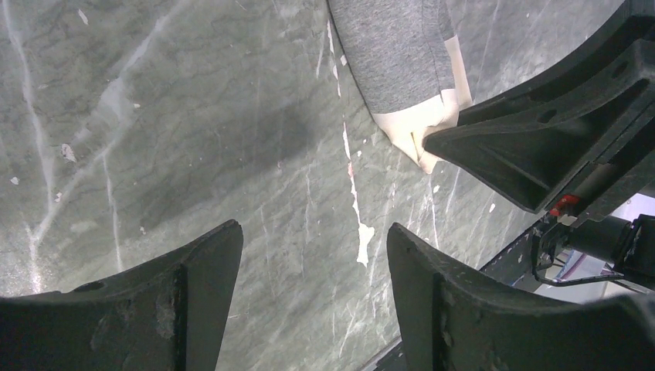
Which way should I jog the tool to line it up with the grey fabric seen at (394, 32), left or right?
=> Right!
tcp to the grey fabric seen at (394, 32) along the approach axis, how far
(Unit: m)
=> Close to 0.105 m.
